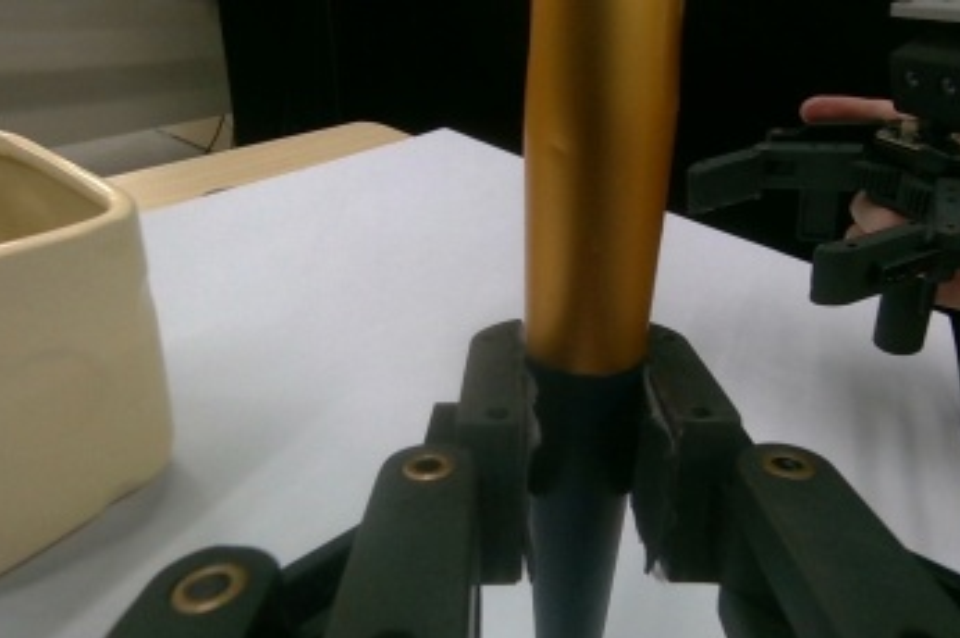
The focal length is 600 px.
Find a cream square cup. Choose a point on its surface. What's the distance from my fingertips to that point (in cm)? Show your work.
Where the fingertips would meet: pixel (568, 372), depth ≈ 11.4 cm
Cream square cup: pixel (48, 386), depth ≈ 16.6 cm
Forward = object depth - fingertip depth = 16.6 - 11.4 = 5.2 cm
Right of the fingertips ≈ -14.0 cm
Down from the fingertips ≈ 0.8 cm
Total distance = √(forward² + right² + down²) = √(5.2² + (-14.0)² + 0.8²) = 15.0 cm
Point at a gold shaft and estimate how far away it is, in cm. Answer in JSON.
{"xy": [603, 59], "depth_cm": 6.2}
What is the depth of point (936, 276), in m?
0.21
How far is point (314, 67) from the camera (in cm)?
133.0
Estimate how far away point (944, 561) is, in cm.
27.0
